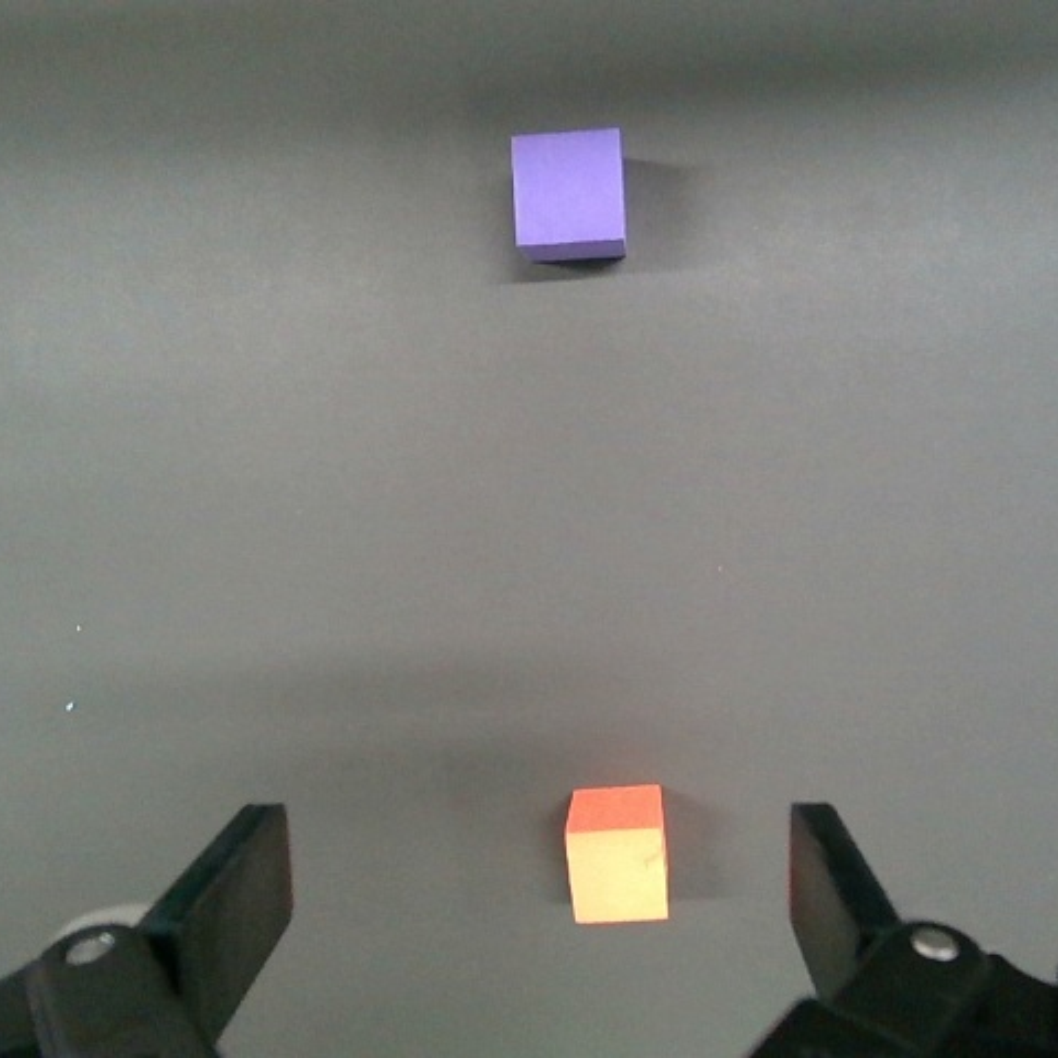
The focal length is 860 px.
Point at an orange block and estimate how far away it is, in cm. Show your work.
Position in the image: (618, 851)
Opposite edges: (612, 788), (621, 922)
Apparent size = sqrt((621 - 612)**2 + (922 - 788)**2) = 134 px
Actual size ~ 8.4 cm
Distance = focal length * actual size / apparent size = 860 * 8.4 / 134 = 53.9 cm
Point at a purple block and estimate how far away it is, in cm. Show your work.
Position in the image: (569, 192)
Opposite edges: (512, 198), (624, 194)
Apparent size = sqrt((624 - 512)**2 + (198 - 194)**2) = 112 px
Actual size ~ 6.4 cm
Distance = focal length * actual size / apparent size = 860 * 6.4 / 112 = 49.1 cm
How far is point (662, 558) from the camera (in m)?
0.562
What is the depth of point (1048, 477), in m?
0.533
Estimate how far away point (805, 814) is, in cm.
14.4
